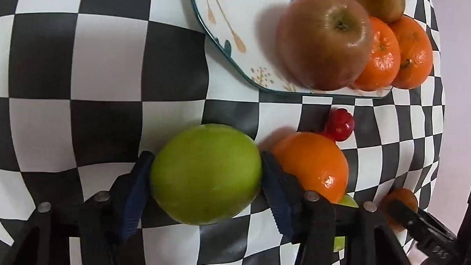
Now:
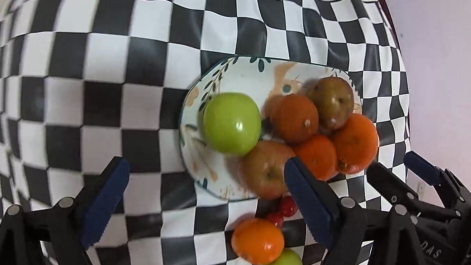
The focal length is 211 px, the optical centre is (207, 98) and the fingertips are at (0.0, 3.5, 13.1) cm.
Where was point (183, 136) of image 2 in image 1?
out of view
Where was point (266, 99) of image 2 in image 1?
out of view
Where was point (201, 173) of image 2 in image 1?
[220, 29]
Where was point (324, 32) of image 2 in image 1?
out of view
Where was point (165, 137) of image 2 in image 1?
out of view
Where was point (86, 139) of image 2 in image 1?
out of view
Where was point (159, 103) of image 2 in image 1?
out of view
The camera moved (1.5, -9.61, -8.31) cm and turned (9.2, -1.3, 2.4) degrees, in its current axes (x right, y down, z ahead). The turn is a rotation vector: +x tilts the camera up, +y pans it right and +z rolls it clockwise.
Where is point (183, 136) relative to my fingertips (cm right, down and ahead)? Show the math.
In image 1: out of view, so can't triangulate
Estimated depth ≈ 19.7 cm
Right of the camera = (x − centre x) × depth / focal length = (183 − 207) × 19.7 / 211 = -2.2 cm
Down from the camera = (y − centre y) × depth / focal length = (136 − 98) × 19.7 / 211 = 3.5 cm
Offset = (right, down, depth) − fingertips = (-2.2, 3.5, 19.7) − (0.0, 3.5, 13.1) = (-2.2, 0.0, 6.6) cm
Between the fingers? no
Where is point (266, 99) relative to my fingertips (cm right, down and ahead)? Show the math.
In image 1: out of view, so can't triangulate
Estimated depth ≈ 23.9 cm
Right of the camera ≈ 7.0 cm
Down from the camera ≈ 0.1 cm
Offset = (right, down, depth) − fingertips = (7.0, 0.1, 23.9) − (0.0, 3.5, 13.1) = (7.0, -3.4, 10.8) cm
Between the fingers? no
